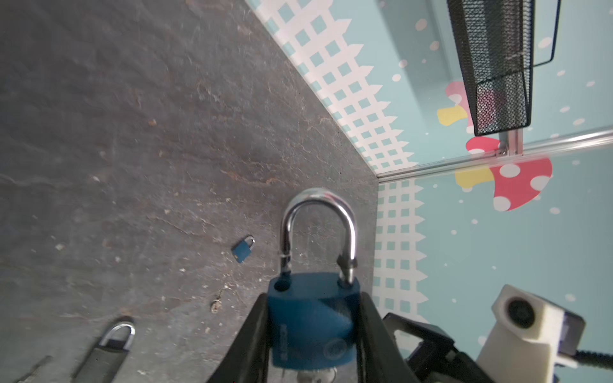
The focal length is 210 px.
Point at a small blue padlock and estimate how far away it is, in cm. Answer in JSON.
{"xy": [314, 301], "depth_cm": 8.2}
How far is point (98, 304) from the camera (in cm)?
22.3
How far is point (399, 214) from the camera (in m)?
0.824
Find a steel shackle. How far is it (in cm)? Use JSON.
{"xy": [320, 196], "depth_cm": 8.3}
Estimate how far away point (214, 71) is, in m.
0.366
